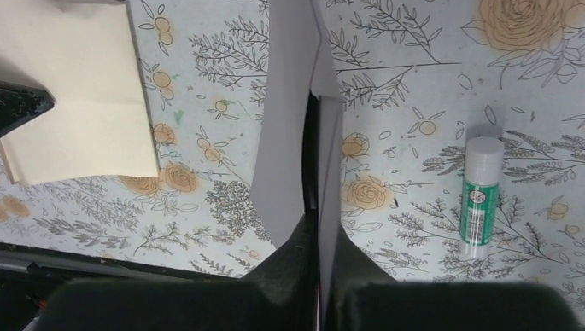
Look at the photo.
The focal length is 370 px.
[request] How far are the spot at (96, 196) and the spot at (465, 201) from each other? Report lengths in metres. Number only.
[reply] 0.309
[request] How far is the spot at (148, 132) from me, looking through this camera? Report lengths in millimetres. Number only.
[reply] 281
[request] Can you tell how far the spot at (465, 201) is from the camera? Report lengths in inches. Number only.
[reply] 8.6
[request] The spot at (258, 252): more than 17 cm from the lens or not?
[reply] yes
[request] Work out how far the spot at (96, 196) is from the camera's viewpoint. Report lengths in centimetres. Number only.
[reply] 34.5
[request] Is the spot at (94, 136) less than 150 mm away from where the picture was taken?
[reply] no
